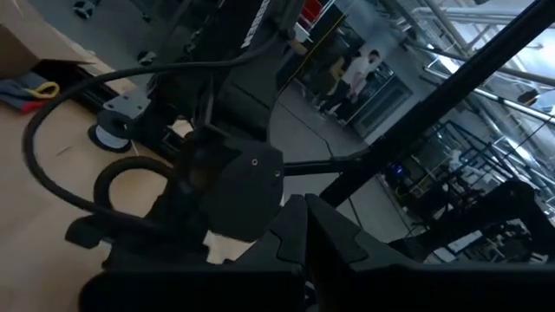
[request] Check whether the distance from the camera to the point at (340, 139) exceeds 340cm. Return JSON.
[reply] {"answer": true}
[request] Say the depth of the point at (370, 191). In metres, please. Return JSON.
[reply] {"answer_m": 4.723}
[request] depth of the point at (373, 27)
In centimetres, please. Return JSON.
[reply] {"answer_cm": 466.5}
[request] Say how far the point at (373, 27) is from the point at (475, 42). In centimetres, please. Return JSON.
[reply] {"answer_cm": 151.3}
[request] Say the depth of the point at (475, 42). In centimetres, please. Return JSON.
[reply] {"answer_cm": 400.0}
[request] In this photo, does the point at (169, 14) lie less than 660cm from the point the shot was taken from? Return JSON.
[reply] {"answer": true}
